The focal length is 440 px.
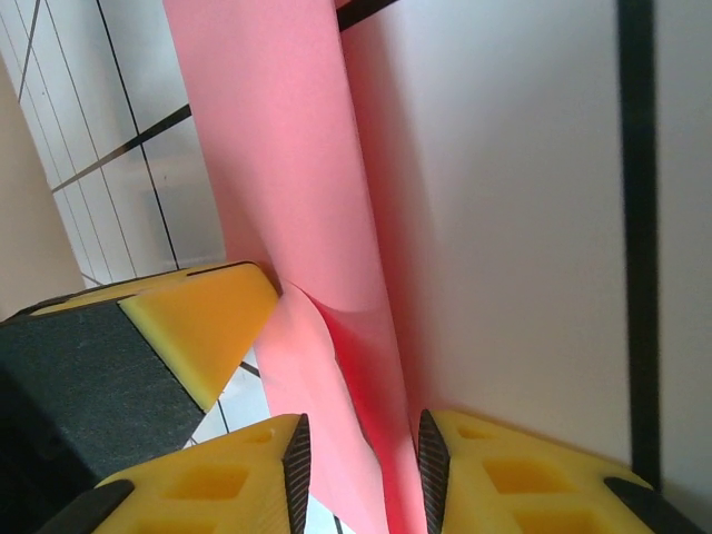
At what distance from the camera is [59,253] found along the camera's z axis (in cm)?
54.0

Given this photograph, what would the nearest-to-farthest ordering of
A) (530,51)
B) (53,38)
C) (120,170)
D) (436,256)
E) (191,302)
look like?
1. (530,51)
2. (436,256)
3. (191,302)
4. (120,170)
5. (53,38)

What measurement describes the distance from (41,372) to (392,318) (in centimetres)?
8.5

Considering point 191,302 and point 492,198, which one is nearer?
point 492,198

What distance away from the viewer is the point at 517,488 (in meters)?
0.071

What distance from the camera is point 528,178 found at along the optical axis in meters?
0.064

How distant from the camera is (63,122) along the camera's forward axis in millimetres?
323

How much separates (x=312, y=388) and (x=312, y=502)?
6.7cm

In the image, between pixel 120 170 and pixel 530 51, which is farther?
pixel 120 170

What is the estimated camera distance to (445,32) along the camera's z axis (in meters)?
0.067

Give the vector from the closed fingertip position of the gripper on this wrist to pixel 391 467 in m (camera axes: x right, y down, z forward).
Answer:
(0.007, 0.017, 0.022)

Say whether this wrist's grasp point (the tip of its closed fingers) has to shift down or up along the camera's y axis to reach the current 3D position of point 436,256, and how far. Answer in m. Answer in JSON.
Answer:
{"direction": "up", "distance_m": 0.037}

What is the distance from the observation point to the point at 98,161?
0.275 m

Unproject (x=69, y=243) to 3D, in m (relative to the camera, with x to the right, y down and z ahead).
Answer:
(-0.354, -0.036, 0.539)

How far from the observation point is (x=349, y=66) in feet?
0.278

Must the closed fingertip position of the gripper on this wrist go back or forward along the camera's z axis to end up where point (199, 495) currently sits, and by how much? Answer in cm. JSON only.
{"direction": "back", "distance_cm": 2.2}

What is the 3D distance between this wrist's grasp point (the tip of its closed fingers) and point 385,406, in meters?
0.016

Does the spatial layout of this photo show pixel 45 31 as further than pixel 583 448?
Yes

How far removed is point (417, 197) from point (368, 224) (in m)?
0.013

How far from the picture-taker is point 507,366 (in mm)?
78

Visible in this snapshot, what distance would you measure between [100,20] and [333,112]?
164 mm

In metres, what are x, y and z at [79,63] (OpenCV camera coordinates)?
(-0.151, -0.114, 0.238)

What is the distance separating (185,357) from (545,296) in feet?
0.275

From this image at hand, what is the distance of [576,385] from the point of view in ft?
0.226

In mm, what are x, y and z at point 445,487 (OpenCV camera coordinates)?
(15, 37, 75)

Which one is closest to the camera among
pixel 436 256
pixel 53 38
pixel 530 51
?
pixel 530 51

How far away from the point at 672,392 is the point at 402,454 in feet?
0.218
